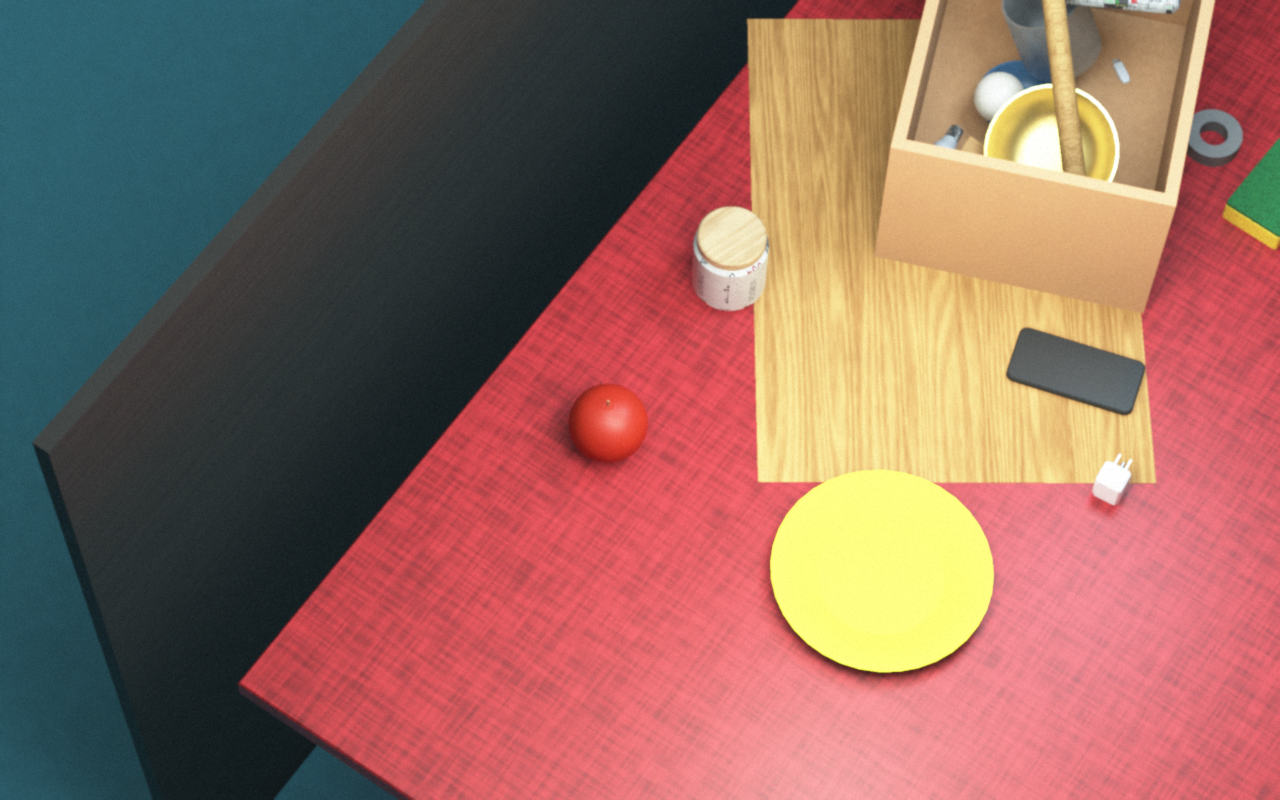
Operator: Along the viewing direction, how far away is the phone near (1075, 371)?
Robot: 3.4 m.
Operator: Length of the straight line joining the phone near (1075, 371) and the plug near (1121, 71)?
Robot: 0.4 m.
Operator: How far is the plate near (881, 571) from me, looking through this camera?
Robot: 3.3 m.
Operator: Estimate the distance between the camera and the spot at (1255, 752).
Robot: 3.2 m.
